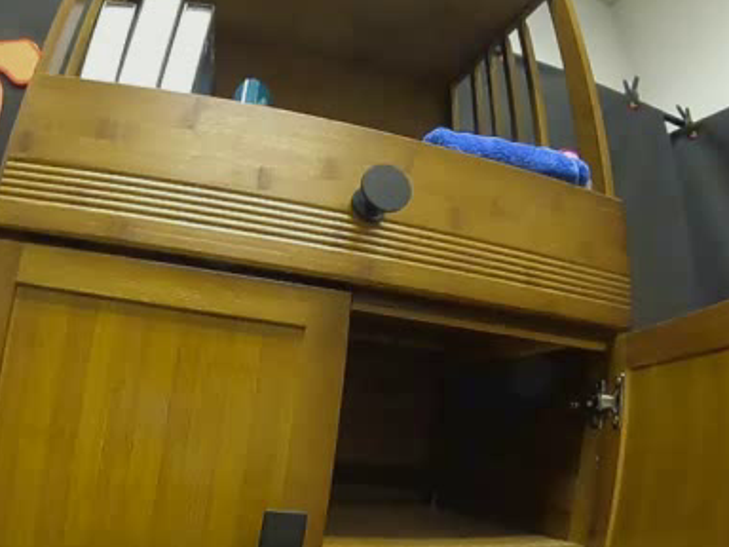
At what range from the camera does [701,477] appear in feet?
1.30

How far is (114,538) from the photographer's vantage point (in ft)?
1.12

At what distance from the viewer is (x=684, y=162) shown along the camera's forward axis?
118.1 cm

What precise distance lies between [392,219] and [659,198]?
34.12 inches

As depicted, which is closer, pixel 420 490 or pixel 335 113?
pixel 420 490

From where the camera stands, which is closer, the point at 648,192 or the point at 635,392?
the point at 635,392

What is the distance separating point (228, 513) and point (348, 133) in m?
0.34

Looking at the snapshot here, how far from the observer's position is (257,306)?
0.42m

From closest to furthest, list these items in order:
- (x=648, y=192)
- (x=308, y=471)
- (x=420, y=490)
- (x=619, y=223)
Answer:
(x=308, y=471) < (x=619, y=223) < (x=420, y=490) < (x=648, y=192)

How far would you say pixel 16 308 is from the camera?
1.168 feet

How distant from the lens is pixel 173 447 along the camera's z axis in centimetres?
37.4

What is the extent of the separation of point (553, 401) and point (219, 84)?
2.148ft

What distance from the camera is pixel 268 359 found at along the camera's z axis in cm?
41.6

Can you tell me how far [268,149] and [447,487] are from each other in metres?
0.53

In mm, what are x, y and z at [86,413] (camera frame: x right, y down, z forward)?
(-180, 104, 358)

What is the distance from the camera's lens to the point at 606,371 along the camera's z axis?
524mm

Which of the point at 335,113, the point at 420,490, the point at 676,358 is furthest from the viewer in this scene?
the point at 335,113

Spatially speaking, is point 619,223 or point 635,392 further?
point 619,223

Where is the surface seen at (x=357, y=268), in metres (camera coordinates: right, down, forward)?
(-0.004, -0.004, 0.453)

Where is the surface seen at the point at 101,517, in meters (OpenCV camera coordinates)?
(-0.167, 0.184, 0.343)

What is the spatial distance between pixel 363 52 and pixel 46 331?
0.72m

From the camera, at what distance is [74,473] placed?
0.34 m

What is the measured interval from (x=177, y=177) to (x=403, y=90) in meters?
0.60
